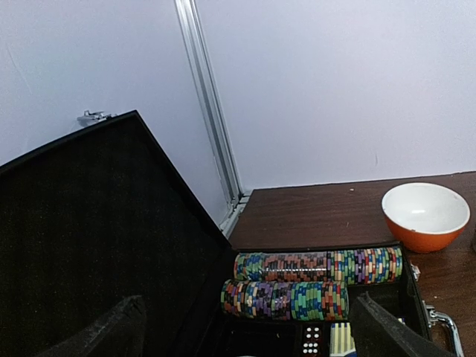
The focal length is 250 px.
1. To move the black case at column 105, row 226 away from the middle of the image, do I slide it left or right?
left
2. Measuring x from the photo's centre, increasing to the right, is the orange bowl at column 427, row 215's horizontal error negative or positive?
positive
